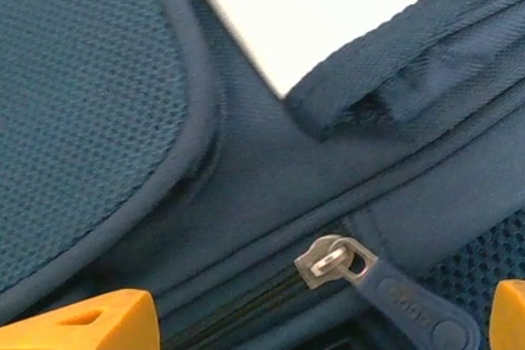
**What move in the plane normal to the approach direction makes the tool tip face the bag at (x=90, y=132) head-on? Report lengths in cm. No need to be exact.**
5 centimeters left and 2 centimeters up

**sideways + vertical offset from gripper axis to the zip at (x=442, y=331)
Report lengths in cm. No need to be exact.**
3 centimeters right and 2 centimeters down

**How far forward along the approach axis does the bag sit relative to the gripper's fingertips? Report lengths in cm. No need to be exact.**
3 centimeters

